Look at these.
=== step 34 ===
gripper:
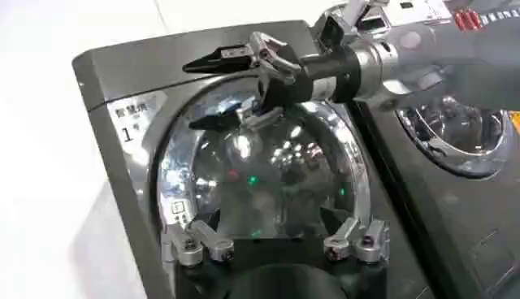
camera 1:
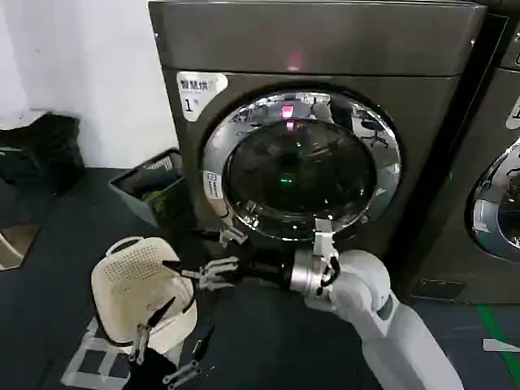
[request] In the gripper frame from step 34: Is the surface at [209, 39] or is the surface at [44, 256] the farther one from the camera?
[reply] the surface at [44, 256]
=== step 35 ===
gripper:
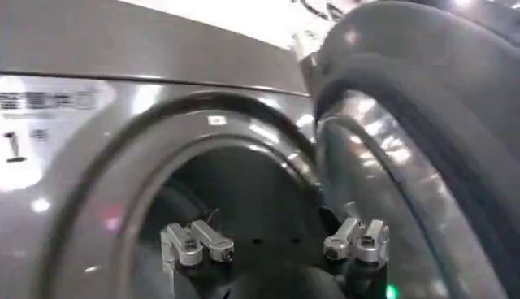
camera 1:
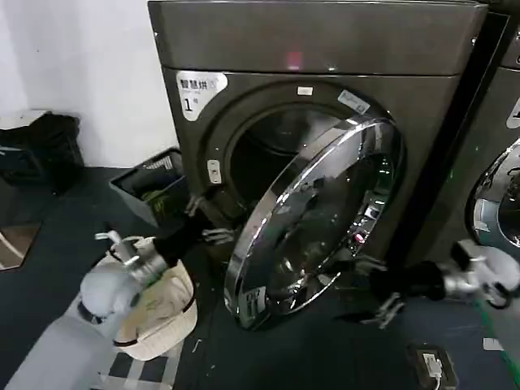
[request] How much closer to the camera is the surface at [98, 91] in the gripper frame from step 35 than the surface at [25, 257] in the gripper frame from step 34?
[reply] 0.713 m
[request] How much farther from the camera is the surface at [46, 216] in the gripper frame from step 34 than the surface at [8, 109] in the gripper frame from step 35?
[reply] 0.835 m
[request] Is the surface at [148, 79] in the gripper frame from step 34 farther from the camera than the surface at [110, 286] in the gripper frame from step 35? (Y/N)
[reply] Y
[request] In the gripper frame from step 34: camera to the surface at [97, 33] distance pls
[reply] 1.436 m
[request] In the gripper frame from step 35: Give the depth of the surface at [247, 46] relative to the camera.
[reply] 0.578 m
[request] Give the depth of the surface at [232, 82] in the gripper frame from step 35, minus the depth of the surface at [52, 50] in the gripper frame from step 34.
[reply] -0.814 m
